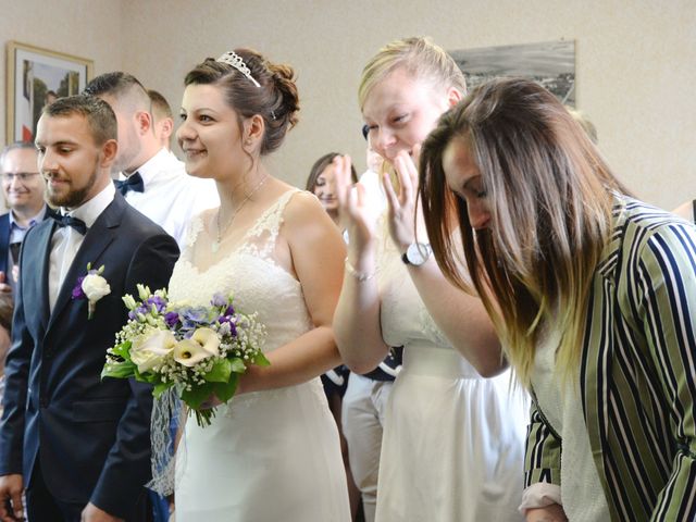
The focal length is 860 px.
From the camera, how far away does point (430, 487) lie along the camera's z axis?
195 centimetres

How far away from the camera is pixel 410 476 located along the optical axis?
6.50 feet

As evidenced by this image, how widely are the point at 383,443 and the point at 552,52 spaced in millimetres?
3829

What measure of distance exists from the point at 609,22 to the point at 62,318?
12.9 ft

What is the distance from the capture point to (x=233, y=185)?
7.91 ft

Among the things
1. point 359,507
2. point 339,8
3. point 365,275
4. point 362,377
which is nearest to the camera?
point 365,275

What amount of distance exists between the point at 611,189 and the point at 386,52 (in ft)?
2.81

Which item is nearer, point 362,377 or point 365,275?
point 365,275

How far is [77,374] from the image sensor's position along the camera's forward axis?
97.0 inches

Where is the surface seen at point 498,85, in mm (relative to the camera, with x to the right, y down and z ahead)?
(247, -288, 1416)

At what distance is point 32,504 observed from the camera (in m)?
2.53

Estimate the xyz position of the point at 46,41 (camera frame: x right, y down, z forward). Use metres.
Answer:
(-2.16, -1.57, 6.18)

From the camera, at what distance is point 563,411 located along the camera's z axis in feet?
4.69

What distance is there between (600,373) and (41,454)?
178 centimetres

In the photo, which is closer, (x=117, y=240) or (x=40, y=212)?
(x=117, y=240)

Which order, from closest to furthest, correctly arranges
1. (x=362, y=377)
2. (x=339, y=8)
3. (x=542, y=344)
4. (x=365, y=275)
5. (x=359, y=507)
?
(x=542, y=344), (x=365, y=275), (x=362, y=377), (x=359, y=507), (x=339, y=8)

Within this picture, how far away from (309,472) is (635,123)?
3.65m

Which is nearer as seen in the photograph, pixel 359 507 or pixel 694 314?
pixel 694 314

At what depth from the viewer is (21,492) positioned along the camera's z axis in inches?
105

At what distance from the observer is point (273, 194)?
7.84 feet

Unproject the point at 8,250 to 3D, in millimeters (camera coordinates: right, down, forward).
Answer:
(-1846, -56, 4699)

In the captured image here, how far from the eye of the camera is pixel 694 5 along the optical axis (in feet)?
16.2

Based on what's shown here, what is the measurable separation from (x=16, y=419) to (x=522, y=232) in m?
2.00
